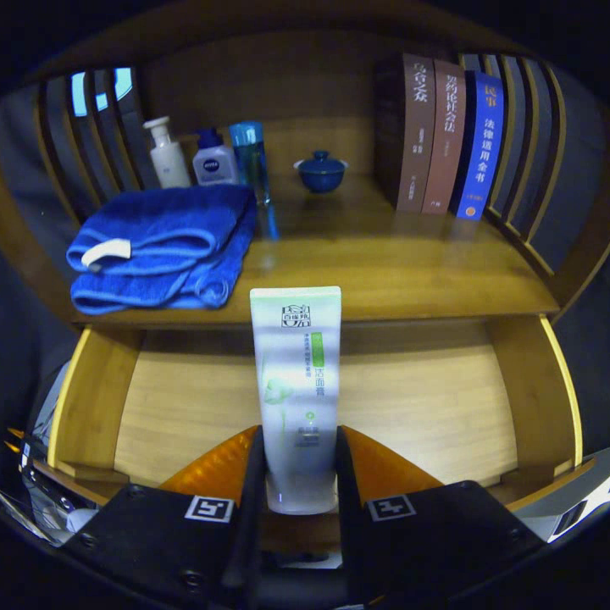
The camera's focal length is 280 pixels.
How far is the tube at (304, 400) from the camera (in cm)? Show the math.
Real span: about 3.7 cm
Edges: (259, 400), (337, 400)
Span in the image = 337 - 259 = 78 px
Distance from the camera = focal length * real span / span in the image = 280 * 3.7 / 78 = 13.3 cm
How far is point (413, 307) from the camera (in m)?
0.217
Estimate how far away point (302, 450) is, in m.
0.123
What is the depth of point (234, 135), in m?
0.253
